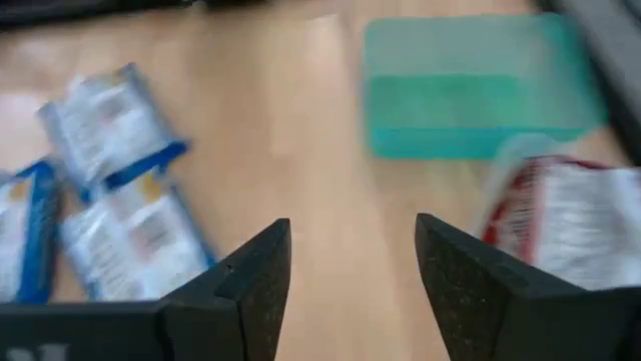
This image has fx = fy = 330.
Checking alignment with the translucent green plastic bin at (477, 79): does the arm go left or right? Answer: From what I can see, right.
What is the Euclidean distance from the gripper fingertips to the packet at (110, 133)? Answer: The gap is 12.3 inches.
If we only count the gripper's forward direction, how far is the translucent green plastic bin at (477, 79) from the fingertips? Answer: It's 11.0 inches.
